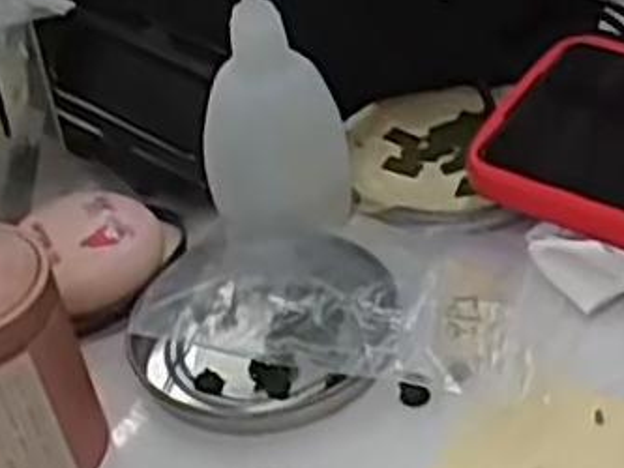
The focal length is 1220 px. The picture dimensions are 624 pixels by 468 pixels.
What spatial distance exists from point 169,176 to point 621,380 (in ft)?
0.58

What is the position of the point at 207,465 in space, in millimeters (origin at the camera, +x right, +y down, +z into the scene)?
(-28, 63, 333)

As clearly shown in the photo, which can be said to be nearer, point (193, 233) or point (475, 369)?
point (475, 369)

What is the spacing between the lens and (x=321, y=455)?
0.33 metres

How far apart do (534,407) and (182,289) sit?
107 mm

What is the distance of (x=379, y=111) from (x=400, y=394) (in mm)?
140

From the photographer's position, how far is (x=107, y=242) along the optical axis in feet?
1.25

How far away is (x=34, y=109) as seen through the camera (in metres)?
0.42

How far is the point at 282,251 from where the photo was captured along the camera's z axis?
39.2 centimetres

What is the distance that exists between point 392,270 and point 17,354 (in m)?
0.12

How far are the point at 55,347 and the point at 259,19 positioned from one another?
4.53 inches

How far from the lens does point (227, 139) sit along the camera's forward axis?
38.3 cm

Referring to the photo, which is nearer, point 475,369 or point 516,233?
point 475,369

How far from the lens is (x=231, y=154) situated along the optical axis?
38.6 centimetres

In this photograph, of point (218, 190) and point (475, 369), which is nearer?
point (475, 369)

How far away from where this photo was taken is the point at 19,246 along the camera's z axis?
12.31 inches

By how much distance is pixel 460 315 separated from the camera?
35.2 cm

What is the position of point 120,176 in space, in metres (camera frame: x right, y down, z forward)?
(-0.067, -0.020, 0.437)

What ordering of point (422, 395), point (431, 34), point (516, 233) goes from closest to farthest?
point (422, 395)
point (516, 233)
point (431, 34)

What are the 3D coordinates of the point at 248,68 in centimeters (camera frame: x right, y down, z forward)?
(-1.9, -5.0, 37.0)

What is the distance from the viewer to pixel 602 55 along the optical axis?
0.41 metres

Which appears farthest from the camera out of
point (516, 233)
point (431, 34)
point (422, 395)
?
point (431, 34)
